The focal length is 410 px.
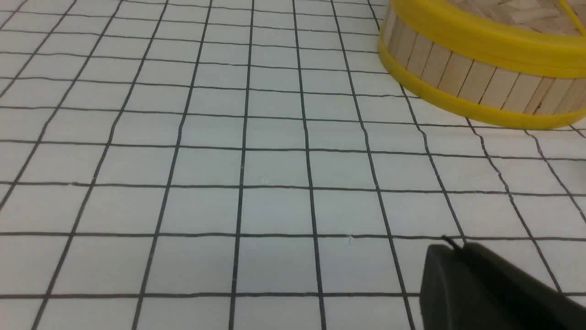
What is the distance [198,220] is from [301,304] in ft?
0.271

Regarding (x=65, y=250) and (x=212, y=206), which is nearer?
(x=65, y=250)

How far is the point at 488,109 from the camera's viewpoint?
0.346 m

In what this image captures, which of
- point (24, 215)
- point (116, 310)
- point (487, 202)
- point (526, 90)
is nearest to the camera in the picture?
point (116, 310)

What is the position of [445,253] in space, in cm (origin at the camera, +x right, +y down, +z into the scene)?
(3.9, 2.2, 10.8)

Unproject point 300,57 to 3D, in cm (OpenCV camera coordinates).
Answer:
(0.6, -11.0, 40.6)

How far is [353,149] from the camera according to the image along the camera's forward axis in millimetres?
316

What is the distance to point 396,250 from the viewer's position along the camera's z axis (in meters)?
0.253

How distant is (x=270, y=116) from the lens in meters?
0.336

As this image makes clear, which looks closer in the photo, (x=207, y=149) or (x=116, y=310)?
(x=116, y=310)

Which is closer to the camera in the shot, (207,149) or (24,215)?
(24,215)

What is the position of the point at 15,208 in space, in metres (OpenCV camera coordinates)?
(-0.168, 0.023, 0.250)

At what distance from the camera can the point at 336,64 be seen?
15.89 inches

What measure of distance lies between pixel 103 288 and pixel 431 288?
178mm

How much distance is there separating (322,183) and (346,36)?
0.225 meters

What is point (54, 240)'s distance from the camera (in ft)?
0.777

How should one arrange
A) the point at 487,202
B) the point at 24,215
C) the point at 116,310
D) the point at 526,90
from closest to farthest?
the point at 116,310 < the point at 24,215 < the point at 487,202 < the point at 526,90

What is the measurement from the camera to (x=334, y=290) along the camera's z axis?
0.230 metres

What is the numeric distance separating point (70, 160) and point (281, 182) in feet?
0.471

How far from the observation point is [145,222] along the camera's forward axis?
9.87 inches

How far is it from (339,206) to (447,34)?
0.168 meters

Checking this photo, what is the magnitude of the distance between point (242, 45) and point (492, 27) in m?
0.226

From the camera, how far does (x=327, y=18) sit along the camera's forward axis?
1.560 feet
